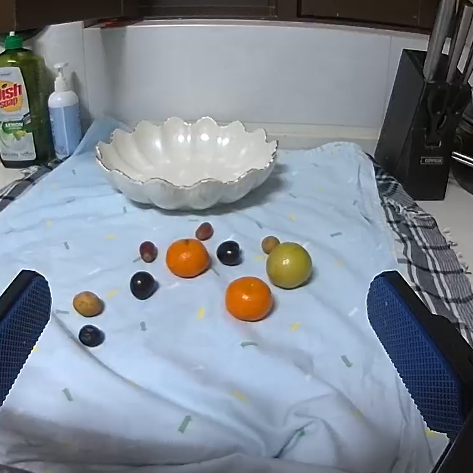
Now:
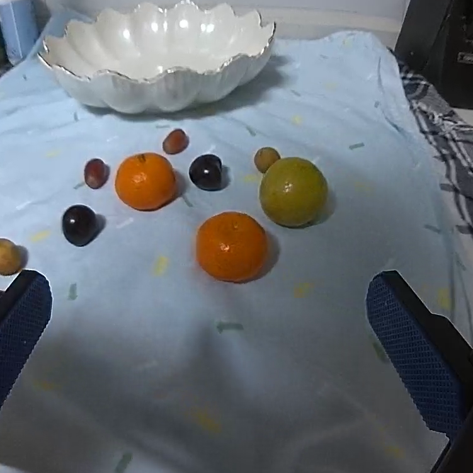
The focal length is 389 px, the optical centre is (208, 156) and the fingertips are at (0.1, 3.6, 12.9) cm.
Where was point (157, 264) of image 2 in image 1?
[198, 311]
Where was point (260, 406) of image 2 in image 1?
[271, 388]
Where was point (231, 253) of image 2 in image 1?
[249, 301]
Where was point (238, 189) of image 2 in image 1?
[250, 265]
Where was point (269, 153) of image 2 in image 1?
[272, 240]
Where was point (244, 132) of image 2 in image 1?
[254, 225]
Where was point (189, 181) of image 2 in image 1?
[216, 259]
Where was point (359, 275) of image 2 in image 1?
[333, 317]
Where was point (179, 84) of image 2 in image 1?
[208, 191]
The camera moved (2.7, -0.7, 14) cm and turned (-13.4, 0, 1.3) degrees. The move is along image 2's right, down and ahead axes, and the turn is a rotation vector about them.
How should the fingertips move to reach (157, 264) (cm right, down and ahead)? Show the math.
Match in image 1: (198, 311)
Lens distortion: too large to triangulate
Depth ≈ 24.8 cm
Right of the camera ≈ -3.4 cm
Down from the camera ≈ 7.1 cm
From the fingertips = (right, down, depth) − fingertips = (-3.4, 7.1, 24.8) − (0.1, 3.6, 12.9) = (-3.5, 3.5, 11.9) cm
Between the fingers? no
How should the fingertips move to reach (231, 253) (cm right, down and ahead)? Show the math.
Match in image 1: (249, 301)
Lens distortion: too large to triangulate
Depth ≈ 22.4 cm
Right of the camera = (x − centre x) × depth ÷ focal length = (231 − 208) × 22.4 ÷ 389 = 1.3 cm
Down from the camera = (y − centre y) × depth ÷ focal length = (253 − 156) × 22.4 ÷ 389 = 5.6 cm
From the fingertips = (right, down, depth) − fingertips = (1.3, 5.6, 22.4) − (0.1, 3.6, 12.9) = (1.2, 2.0, 9.5) cm
Between the fingers? no
